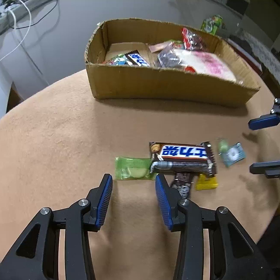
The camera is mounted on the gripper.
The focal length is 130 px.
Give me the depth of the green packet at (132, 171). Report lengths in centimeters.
13.5cm, roughly.

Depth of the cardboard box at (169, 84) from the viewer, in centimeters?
It's about 13.7cm away.

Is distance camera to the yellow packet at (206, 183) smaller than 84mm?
No

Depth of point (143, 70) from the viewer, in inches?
Roughly 4.5in from the viewpoint.

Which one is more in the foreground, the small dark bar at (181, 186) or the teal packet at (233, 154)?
The nearer one is the small dark bar.

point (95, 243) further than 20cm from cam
No

